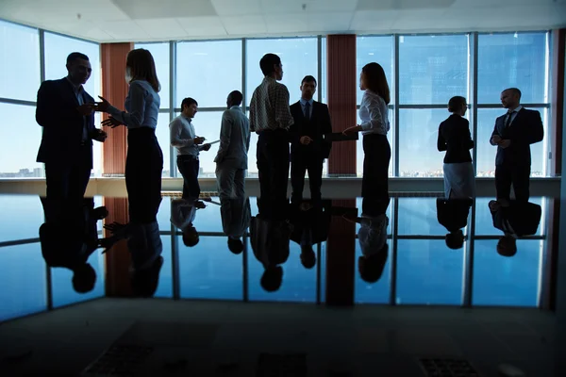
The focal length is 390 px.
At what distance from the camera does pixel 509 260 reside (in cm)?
91

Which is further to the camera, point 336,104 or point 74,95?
point 336,104

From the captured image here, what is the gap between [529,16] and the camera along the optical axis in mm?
8984

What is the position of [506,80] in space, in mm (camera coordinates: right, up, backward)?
(5908, 2860, -10305)

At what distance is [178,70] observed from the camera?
10.8 metres

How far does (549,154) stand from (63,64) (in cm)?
1290

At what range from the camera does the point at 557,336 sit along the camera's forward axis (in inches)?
17.1

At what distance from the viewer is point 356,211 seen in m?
2.15

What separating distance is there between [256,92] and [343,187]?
21.8 feet

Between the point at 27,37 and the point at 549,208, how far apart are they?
11407 mm

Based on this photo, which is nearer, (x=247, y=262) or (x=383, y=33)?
(x=247, y=262)

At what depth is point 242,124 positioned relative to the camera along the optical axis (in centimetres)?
459

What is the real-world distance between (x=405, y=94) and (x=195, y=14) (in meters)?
5.66

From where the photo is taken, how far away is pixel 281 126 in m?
3.66

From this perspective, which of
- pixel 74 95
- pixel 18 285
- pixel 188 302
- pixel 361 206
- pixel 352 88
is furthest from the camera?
pixel 352 88

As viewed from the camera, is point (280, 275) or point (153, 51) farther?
point (153, 51)

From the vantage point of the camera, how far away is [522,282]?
70cm

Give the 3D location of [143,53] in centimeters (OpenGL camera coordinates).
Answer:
(-103, 100, -287)

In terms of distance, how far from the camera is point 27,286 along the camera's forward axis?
70 centimetres

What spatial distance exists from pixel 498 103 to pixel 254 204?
382 inches

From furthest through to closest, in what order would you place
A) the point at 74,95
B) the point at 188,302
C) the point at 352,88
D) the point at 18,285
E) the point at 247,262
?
the point at 352,88 > the point at 74,95 > the point at 247,262 > the point at 18,285 > the point at 188,302

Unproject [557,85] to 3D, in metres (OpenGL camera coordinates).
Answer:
(7.00, 2.63, -9.91)

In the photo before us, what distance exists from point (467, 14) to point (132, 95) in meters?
8.65
